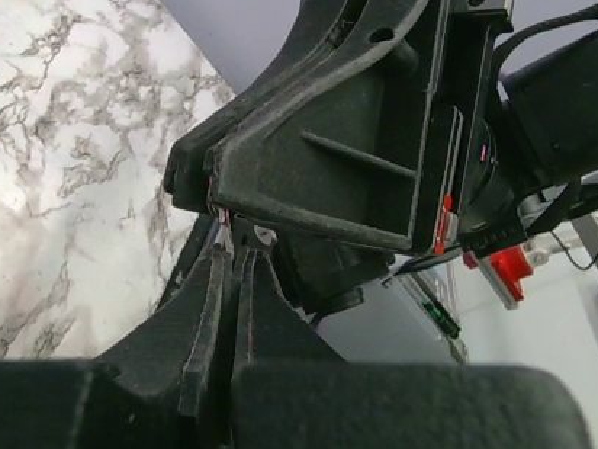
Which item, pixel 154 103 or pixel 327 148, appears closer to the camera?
pixel 327 148

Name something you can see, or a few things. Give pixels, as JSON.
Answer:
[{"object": "key", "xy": [218, 217]}]

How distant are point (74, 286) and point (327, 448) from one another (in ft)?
1.283

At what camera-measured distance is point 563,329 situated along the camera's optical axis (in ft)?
8.088

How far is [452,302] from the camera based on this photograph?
1.099 m

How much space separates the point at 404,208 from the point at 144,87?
17.06 inches

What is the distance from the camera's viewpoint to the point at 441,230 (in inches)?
7.21

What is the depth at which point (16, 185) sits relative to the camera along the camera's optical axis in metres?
0.378

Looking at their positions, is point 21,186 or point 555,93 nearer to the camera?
point 555,93

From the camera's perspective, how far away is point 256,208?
136 millimetres

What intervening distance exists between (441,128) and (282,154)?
2.52 inches

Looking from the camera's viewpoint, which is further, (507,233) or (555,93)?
(507,233)

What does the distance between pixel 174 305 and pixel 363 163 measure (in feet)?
0.286

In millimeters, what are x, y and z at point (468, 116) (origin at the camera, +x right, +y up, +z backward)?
(57, 36, -193)

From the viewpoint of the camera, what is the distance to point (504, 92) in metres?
0.256

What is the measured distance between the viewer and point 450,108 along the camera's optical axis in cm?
18.3

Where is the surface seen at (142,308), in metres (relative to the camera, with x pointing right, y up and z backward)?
(-0.120, -0.064, -0.435)

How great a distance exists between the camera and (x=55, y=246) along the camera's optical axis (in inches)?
15.28
